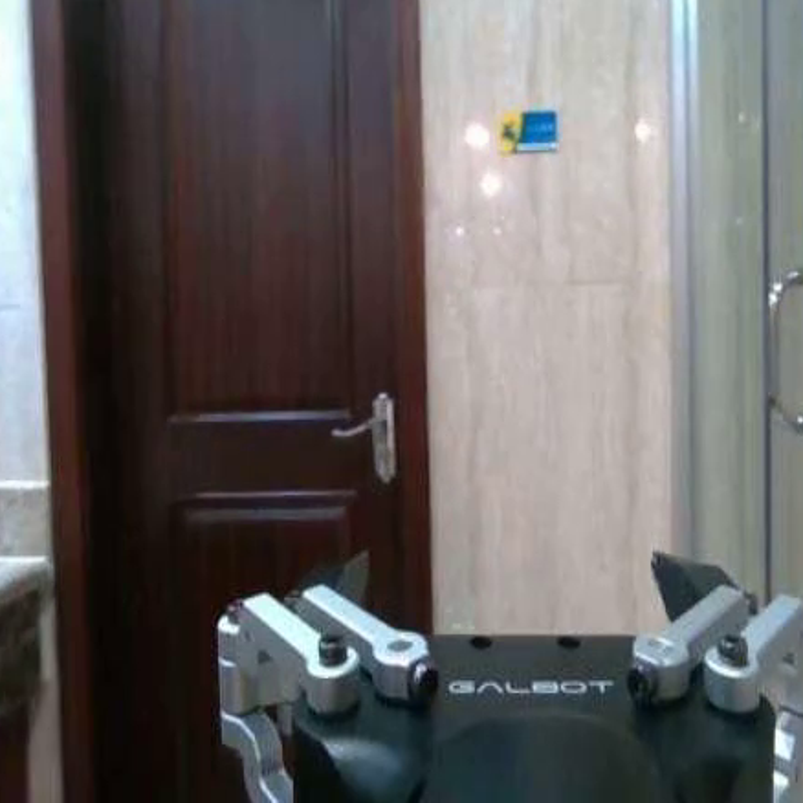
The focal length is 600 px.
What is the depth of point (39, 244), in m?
1.316
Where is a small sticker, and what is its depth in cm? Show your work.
Location: (525, 132)
Edges: (499, 132), (558, 132)
Apparent size = 558 - 499 = 59 px
Real size: about 12.5 cm
Distance from the camera = focal length * real size / apparent size = 600 * 12.5 / 59 = 127.1 cm
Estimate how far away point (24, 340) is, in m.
1.317
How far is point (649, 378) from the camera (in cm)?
127.7
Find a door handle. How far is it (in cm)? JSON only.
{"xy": [794, 418], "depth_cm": 81.6}
